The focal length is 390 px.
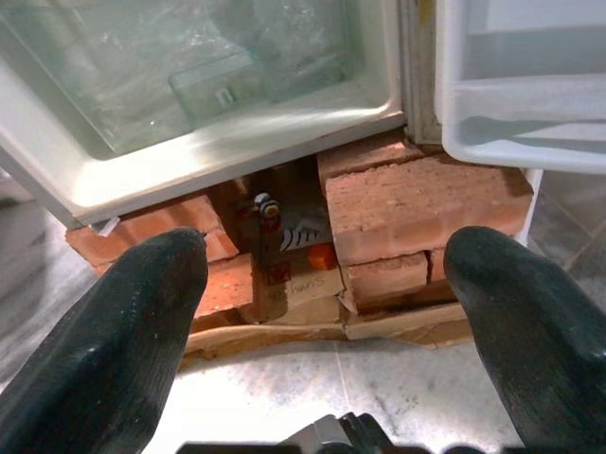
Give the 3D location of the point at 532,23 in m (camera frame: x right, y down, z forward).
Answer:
(0.137, -0.124, 0.231)

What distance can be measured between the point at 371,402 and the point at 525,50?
42.1cm

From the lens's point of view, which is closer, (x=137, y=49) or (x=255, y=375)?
(x=137, y=49)

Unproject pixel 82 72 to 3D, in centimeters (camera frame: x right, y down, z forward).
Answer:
(-25.5, -17.9, 43.9)

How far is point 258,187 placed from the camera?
0.75 meters

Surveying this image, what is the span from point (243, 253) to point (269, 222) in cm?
11.2

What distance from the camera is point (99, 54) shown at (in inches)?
16.87

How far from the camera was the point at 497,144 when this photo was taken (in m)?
0.29

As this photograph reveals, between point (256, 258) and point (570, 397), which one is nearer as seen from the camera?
point (570, 397)

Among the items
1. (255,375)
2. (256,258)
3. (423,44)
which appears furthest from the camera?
(256,258)

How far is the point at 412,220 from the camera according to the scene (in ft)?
1.34

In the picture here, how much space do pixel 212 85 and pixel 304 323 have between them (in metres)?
0.35

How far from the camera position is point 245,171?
0.47m

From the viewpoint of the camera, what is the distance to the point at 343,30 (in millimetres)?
456

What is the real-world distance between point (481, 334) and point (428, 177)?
0.37 meters

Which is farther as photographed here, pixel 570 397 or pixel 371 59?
pixel 371 59

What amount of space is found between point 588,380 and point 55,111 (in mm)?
552

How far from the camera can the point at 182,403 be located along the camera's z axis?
546mm

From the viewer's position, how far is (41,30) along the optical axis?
401 mm

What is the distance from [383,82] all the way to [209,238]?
0.32 meters

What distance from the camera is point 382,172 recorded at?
0.45 metres

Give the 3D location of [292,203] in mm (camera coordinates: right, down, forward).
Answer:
(-25, -45, 717)

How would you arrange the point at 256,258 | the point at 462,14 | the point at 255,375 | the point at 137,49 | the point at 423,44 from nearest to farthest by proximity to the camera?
the point at 462,14 → the point at 423,44 → the point at 137,49 → the point at 255,375 → the point at 256,258
